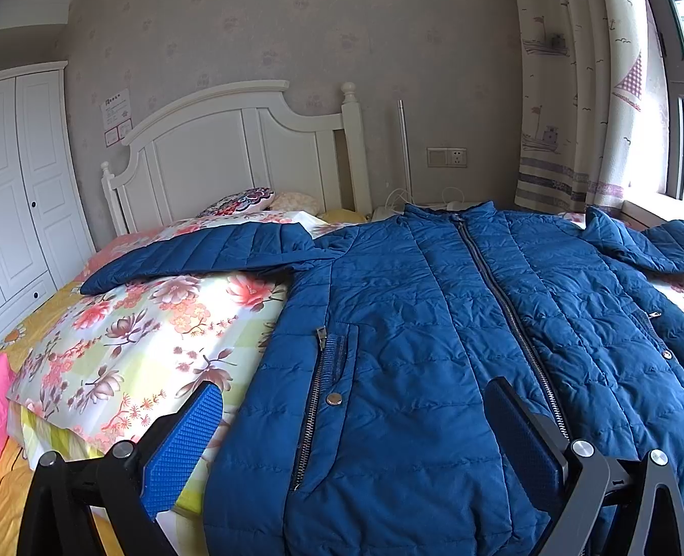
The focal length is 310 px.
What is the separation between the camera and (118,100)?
1.189 m

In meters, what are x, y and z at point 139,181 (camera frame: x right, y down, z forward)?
(-1.082, -0.530, 1.368)

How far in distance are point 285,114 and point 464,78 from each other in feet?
2.449

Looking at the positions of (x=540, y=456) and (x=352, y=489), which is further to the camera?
(x=352, y=489)

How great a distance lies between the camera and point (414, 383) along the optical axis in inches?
8.78

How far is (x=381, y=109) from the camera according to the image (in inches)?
44.40

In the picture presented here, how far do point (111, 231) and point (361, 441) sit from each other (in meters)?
2.002

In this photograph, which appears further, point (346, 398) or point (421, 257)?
point (421, 257)

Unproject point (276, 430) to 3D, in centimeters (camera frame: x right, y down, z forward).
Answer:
(-4.9, 11.2, 20.9)

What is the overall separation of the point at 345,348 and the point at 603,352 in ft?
0.729

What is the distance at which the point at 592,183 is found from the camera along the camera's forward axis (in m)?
0.530

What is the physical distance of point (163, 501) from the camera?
5.8cm

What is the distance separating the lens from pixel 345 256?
0.419 meters

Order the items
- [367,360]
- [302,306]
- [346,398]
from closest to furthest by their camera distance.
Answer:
[346,398] → [367,360] → [302,306]

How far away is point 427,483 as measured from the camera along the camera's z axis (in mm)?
150

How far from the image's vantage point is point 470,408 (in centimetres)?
19.2

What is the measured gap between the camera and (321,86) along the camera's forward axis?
111.8 cm

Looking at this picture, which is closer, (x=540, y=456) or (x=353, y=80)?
(x=540, y=456)

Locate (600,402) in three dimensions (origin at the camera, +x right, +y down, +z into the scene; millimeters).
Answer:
(165, 76, 137)

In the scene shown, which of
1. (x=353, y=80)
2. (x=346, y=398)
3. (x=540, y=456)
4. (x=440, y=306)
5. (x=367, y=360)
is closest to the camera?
(x=540, y=456)

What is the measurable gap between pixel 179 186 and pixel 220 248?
1177 mm

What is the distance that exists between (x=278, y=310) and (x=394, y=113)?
3.468 feet

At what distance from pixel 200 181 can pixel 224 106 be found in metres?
0.374
